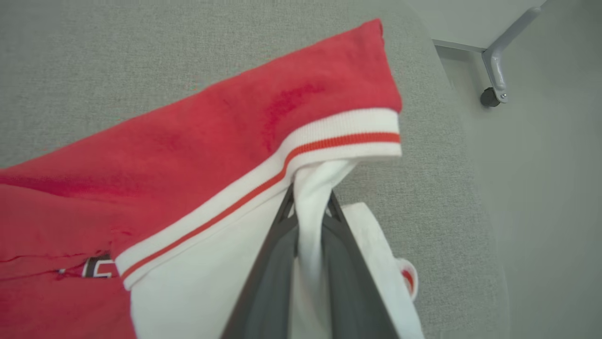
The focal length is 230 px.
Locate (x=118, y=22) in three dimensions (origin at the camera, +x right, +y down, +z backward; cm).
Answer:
(-18.5, -14.8, -22.4)

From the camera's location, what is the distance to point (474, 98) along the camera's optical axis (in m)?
0.771

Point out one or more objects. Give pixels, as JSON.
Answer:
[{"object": "striped band", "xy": [348, 136]}]

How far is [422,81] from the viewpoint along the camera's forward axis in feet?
0.900

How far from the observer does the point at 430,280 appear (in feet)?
0.652

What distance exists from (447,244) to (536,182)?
0.772 meters

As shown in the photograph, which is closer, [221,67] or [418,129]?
[221,67]

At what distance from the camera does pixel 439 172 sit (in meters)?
0.233

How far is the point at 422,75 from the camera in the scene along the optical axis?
0.917 ft

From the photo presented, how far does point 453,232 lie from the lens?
215 millimetres

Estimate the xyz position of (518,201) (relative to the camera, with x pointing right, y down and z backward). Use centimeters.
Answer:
(63.9, 9.9, -66.2)

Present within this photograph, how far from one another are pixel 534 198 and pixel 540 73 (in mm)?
545

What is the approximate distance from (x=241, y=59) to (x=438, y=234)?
0.254 meters

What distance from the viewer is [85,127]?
18.3cm

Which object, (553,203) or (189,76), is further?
(553,203)

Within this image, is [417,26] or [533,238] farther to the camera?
[533,238]

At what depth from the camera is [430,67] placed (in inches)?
11.43

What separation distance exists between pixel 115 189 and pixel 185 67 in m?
0.126
